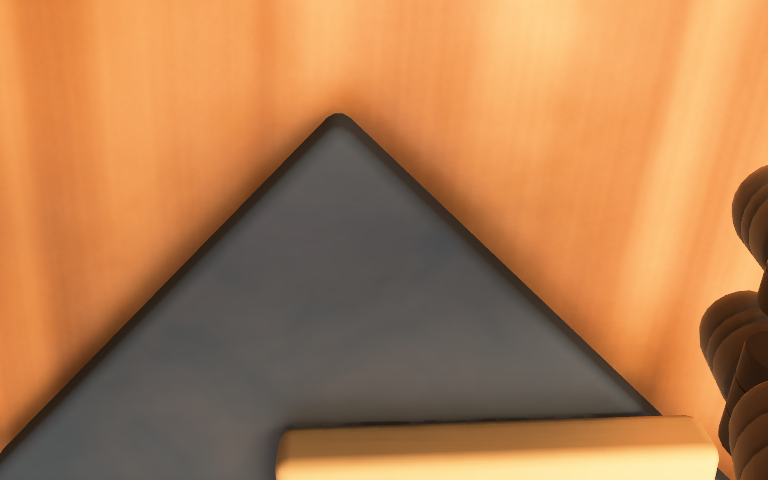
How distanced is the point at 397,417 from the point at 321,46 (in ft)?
0.397

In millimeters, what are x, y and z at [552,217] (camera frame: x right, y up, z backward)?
(56, 7, -241)

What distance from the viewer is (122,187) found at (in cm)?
23.1

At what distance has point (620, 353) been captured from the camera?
0.264 metres

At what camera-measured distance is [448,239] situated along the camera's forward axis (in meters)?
0.217

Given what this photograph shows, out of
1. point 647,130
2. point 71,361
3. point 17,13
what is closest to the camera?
point 17,13

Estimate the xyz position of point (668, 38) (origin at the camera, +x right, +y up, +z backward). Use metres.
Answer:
(0.085, 0.060, -0.219)

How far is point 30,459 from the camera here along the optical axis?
0.242m

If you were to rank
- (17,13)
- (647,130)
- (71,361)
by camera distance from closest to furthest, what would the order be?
(17,13) < (647,130) < (71,361)

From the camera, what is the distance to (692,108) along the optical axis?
0.228 m

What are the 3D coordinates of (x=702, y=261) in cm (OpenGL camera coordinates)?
(10.9, -0.7, -25.0)

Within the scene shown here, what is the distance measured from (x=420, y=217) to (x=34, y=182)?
122 mm

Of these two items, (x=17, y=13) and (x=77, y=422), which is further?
(x=77, y=422)

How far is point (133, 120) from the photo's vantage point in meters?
0.222

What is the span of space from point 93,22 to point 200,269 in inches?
3.05

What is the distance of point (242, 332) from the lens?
0.742ft

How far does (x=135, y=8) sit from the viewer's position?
0.209 m

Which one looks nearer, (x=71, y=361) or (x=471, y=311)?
(x=471, y=311)

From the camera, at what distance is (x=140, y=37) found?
0.212 metres

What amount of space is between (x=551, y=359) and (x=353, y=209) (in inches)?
3.23

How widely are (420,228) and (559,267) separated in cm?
6.1

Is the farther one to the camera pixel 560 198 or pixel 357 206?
pixel 560 198

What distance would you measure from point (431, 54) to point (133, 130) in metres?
0.094
